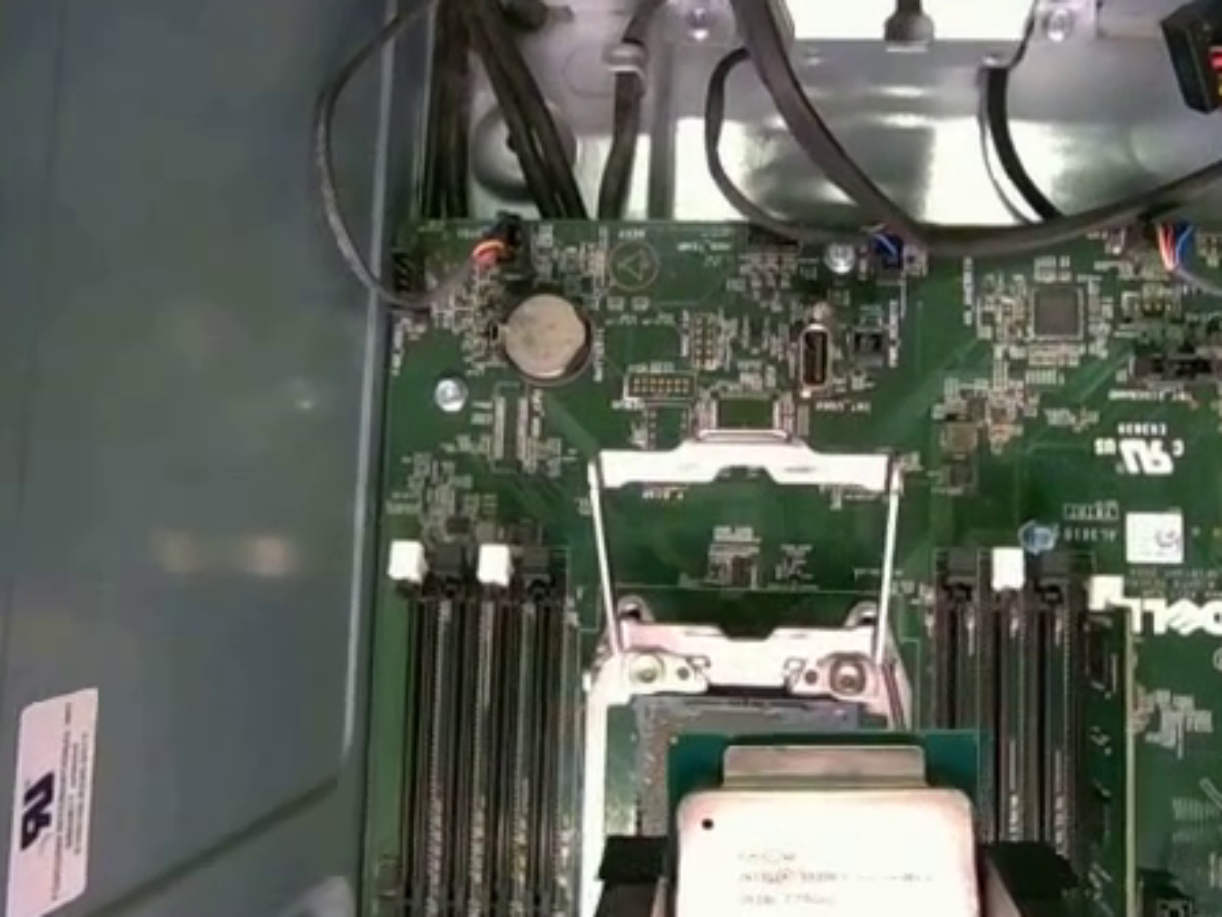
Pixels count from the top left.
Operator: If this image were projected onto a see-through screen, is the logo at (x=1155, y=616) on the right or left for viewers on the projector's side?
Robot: right
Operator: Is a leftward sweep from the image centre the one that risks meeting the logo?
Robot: no
